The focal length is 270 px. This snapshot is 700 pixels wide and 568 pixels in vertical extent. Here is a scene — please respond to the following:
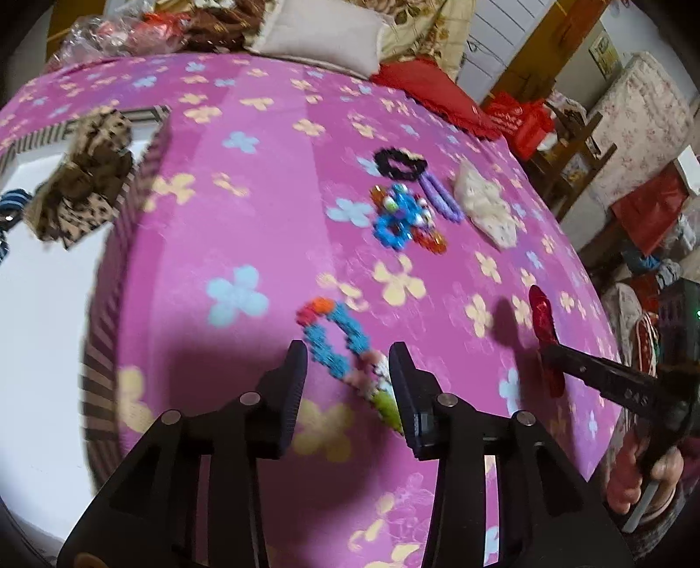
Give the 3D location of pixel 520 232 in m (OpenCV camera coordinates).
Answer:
(0.286, -0.087, 0.369)

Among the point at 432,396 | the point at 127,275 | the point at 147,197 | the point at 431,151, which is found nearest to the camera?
the point at 432,396

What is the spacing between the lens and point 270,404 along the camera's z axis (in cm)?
7.7

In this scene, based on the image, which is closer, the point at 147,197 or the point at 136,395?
the point at 136,395

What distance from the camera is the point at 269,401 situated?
78mm

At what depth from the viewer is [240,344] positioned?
133 millimetres

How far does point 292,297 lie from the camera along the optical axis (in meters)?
0.159

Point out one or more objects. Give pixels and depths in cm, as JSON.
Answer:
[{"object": "striped box", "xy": [131, 206], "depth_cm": 12.1}]

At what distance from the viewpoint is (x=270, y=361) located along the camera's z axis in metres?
0.135

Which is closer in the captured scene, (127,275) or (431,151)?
(127,275)

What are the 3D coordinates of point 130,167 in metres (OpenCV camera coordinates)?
(-0.153, -0.084, 0.131)

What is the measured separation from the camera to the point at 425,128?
45.0 cm

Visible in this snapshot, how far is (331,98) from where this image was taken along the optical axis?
14.23 inches

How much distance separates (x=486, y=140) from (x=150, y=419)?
868 millimetres

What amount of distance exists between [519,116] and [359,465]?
1424 millimetres

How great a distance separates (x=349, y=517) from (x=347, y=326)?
0.373ft

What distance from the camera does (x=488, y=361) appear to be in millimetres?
193

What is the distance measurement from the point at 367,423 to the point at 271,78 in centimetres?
49.0
